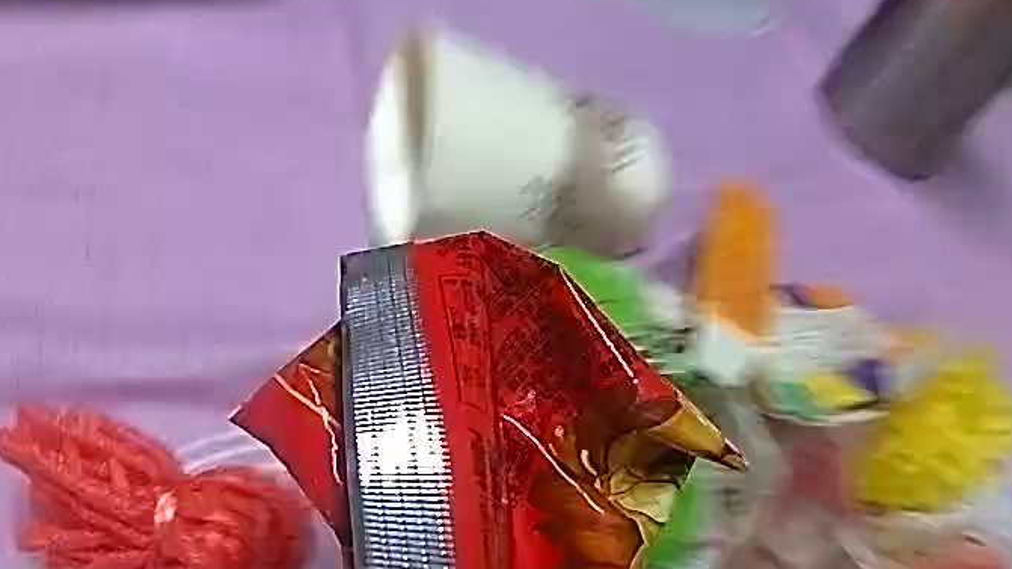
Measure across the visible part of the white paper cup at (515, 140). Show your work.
Physical size ≈ 9.5 cm
Edge pixels: (369, 131), (667, 150)
Apparent size = sqrt((667 - 369)^2 + (150 - 131)^2) = 299 px
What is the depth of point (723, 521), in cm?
21.6
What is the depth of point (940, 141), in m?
0.375
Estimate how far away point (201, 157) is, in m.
0.266
